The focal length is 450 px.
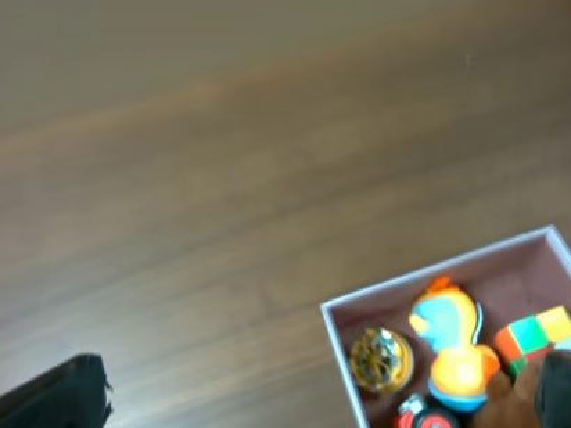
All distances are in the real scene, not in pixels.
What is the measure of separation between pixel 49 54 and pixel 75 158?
117mm

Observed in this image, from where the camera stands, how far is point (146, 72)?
0.555 metres

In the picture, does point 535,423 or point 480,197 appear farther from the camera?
point 480,197

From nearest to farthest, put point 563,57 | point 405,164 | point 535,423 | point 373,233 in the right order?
point 535,423 < point 373,233 < point 405,164 < point 563,57

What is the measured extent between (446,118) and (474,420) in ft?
1.060

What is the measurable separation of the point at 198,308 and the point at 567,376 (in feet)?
1.291

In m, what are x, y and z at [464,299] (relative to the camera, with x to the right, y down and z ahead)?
(0.148, 0.071, 0.357)

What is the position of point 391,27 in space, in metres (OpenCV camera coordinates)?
(0.140, -0.246, 0.581)

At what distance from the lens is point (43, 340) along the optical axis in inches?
17.86

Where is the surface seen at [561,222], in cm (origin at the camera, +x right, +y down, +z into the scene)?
(27.7, 0.8, 42.5)

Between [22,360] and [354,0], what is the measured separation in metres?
0.528

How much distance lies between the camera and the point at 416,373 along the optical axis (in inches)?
15.09

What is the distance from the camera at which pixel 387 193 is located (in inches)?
18.51

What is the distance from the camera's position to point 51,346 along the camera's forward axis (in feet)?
1.474

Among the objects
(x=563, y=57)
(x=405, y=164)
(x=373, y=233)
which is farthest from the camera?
(x=563, y=57)

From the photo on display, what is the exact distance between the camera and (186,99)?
57.3 centimetres

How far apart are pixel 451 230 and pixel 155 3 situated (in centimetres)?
38.6

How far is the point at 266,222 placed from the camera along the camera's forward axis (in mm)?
476

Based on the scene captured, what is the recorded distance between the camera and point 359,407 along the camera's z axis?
0.294m

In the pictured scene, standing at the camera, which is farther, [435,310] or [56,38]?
[56,38]

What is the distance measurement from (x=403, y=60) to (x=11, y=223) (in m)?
0.496

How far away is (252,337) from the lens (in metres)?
0.422

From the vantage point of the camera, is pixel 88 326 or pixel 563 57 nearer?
pixel 88 326
